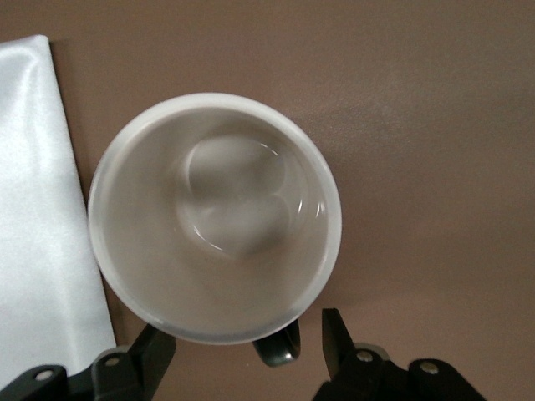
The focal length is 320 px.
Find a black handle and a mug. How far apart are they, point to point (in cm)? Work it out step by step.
Black handle: pixel (280, 347), depth ≈ 15.8 cm
Mug: pixel (214, 217), depth ≈ 20.8 cm
Difference in the image plane ≈ 7.3 cm
Depth difference = 20.8 - 15.8 = 5.0 cm
Straight-line distance = √(difference in the image plane² + depth difference²) = √(7.3² + 5.0²) = 8.8 cm
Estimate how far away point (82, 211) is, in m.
0.213
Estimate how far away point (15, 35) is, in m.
0.199
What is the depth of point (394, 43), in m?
0.189
